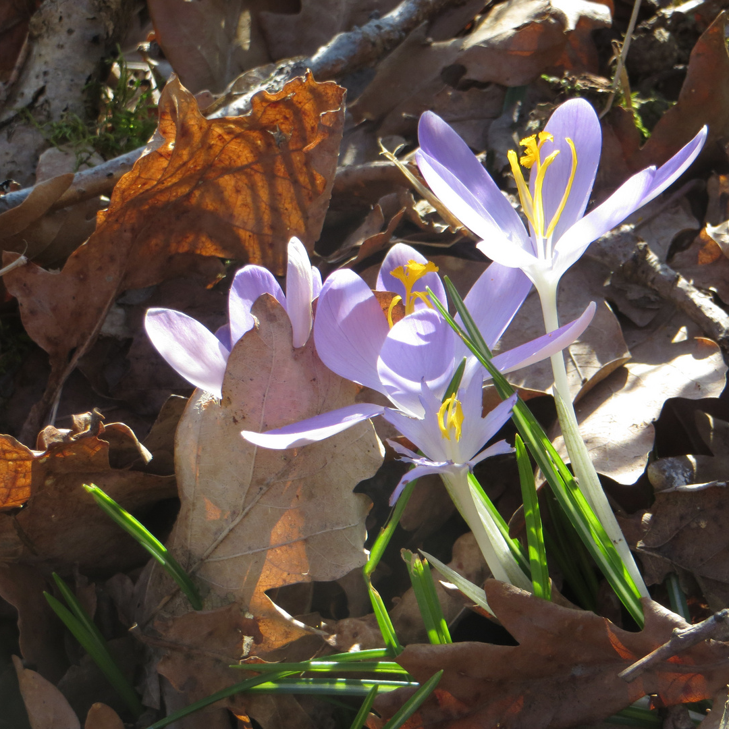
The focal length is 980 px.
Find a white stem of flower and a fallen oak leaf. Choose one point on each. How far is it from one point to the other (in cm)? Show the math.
White stem of flower: pixel (579, 445), depth ≈ 19.0 cm
Fallen oak leaf: pixel (191, 212), depth ≈ 23.9 cm
Difference in the image plane ≈ 10.4 cm
Depth difference = 23.9 - 19.0 = 4.9 cm
Straight-line distance = √(difference in the image plane² + depth difference²) = √(10.4² + 4.9²) = 11.5 cm
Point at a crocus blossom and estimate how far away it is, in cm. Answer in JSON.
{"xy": [416, 358], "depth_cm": 17.1}
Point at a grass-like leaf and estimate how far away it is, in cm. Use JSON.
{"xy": [547, 463], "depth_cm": 18.6}
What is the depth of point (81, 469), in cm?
20.2
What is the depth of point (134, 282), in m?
0.241
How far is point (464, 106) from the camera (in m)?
0.291
